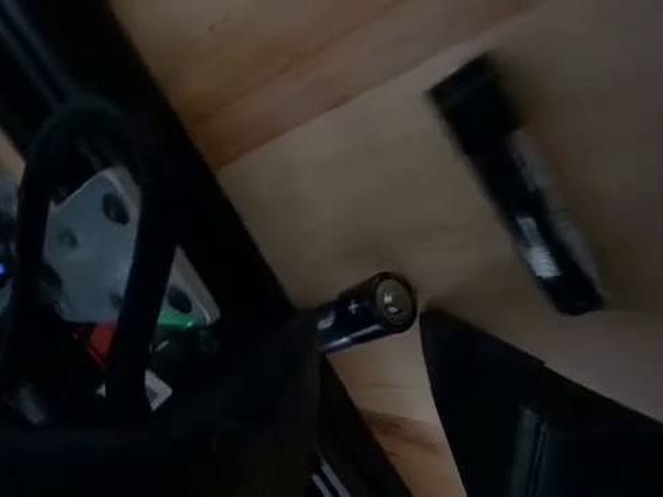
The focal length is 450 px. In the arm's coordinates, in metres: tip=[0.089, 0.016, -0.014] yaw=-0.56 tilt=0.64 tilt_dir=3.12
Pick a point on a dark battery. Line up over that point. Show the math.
Dark battery: at (359, 309)
Spot straight below the gripper: (370, 330)
Offset right in the image ≈ -0.001 m
Offset up in the image ≈ 0.010 m
Image right, in the arm's axes = (cos(yaw), sin(yaw)) = (cos(-0.56), sin(-0.56)) = (0.847, -0.531)
Image up, in the arm's axes = (-sin(yaw), cos(yaw)) = (0.531, 0.847)
Move = offset right × image right + offset up × image up = -0.001 × (0.847, -0.531) + 0.010 × (0.531, 0.847) = (0.004, 0.009) m
New position = tip + move = (0.089, 0.016) + (0.004, 0.009) = (0.093, 0.025) m
Distance to move = √(0.004² + 0.009²) = 0.010 m
Lined up before moving (within 0.02 m)? 0.010 < 0.02, so yes
